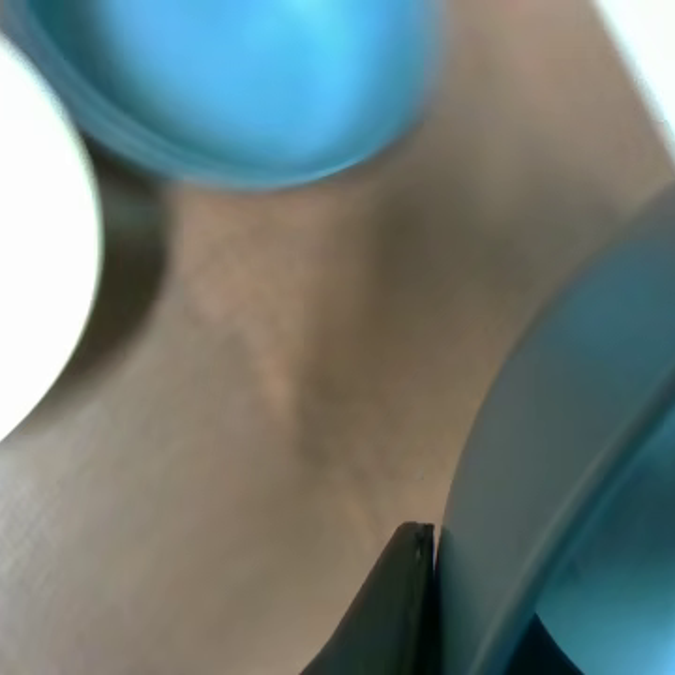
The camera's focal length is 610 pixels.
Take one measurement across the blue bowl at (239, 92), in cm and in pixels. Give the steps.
Actual size: about 14.1 cm
Edges: (59, 94), (424, 94)
Apparent size = 424 - 59 = 365 px
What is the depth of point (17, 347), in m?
0.22
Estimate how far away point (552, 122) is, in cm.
39.1
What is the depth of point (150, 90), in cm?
27.2
